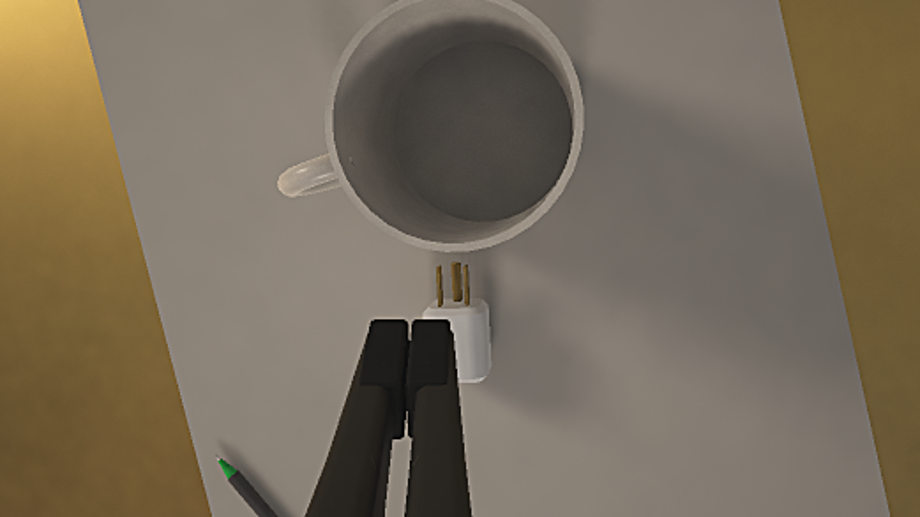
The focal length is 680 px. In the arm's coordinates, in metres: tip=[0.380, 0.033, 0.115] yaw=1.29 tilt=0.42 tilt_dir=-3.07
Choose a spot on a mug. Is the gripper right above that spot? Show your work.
Mug: at (449, 120)
Going straight down, the gripper lands at: (505, 233)
Gap right in the picture ≈ -0.027 m
Gap up in the picture ≈ 0.055 m
Picture right, in the arm's axes = (cos(yaw), sin(yaw)) = (cos(1.29), sin(1.29)) = (0.277, 0.961)
Picture up, in the arm's axes = (-sin(yaw), cos(yaw)) = (-0.961, 0.277)
Move = gap right × picture right + gap up × picture up = -0.027 × (0.277, 0.961) + 0.055 × (-0.961, 0.277) = (-0.060, -0.011) m
Goal = tip + move = (0.380, 0.033) + (-0.060, -0.011) = (0.320, 0.022) m
Distance to move = √((-0.060)² + (-0.011)²) = 0.061 m
Lined up (within 0.02 m)? 0.061 ≥ 0.02, so no
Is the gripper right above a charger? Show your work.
Charger: at (465, 325)
Going straight down, the gripper lands at: (505, 233)
Gap right in the picture ≈ -0.016 m
Gap up in the picture ≈ -0.039 m
Picture right, in the arm's axes = (cos(yaw), sin(yaw)) = (cos(1.29), sin(1.29)) = (0.277, 0.961)
Picture up, in the arm's axes = (-sin(yaw), cos(yaw)) = (-0.961, 0.277)
Move = gap right × picture right + gap up × picture up = -0.016 × (0.277, 0.961) + (-0.039) × (-0.961, 0.277) = (0.033, -0.026) m
Goal = tip + move = (0.380, 0.033) + (0.033, -0.026) = (0.413, 0.007) m
Distance to move = √(0.033² + (-0.026)²) = 0.042 m
Lined up (within 0.02 m)? 0.042 ≥ 0.02, so no
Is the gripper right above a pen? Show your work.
Pen: at (258, 505)
Going straight down, the gripper lands at: (505, 233)
Gap right in the picture ≈ -0.129 m
Gap up in the picture ≈ -0.143 m
Picture right, in the arm's axes = (cos(yaw), sin(yaw)) = (cos(1.29), sin(1.29)) = (0.277, 0.961)
Picture up, in the arm's axes = (-sin(yaw), cos(yaw)) = (-0.961, 0.277)
Move = gap right × picture right + gap up × picture up = -0.129 × (0.277, 0.961) + (-0.143) × (-0.961, 0.277) = (0.102, -0.164) m
Goal = tip + move = (0.380, 0.033) + (0.102, -0.164) = (0.482, -0.131) m
Distance to move = √(0.102² + (-0.164)²) = 0.193 m
Lined up (within 0.02 m)? 0.193 ≥ 0.02, so no
